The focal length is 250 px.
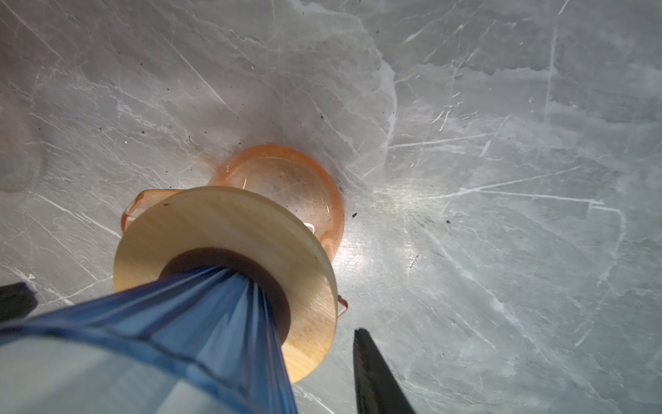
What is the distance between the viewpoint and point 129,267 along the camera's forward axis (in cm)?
10.3

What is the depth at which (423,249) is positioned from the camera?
0.686ft

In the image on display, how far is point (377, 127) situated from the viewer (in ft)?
0.581

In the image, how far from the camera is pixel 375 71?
6.48 inches

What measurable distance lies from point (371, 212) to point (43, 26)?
0.263 m

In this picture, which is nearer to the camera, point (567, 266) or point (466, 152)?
point (466, 152)

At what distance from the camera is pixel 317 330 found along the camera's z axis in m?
0.110

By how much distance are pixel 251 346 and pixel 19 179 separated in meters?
0.281

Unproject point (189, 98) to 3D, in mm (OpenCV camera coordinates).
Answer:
(-102, -73, 173)

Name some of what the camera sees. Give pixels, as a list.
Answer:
- orange glass mug [284, 179]
- blue ribbed glass dripper [198, 311]

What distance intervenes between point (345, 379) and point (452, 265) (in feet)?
0.505

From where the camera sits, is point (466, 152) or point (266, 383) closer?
point (266, 383)

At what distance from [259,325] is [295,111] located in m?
0.134

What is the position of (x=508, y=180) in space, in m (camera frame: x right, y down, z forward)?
(0.126, -0.018, 0.188)

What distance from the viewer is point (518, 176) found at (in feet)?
0.613

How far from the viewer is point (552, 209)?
0.195m

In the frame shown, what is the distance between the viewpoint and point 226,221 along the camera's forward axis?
9.3 cm

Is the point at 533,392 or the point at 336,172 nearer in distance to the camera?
the point at 336,172
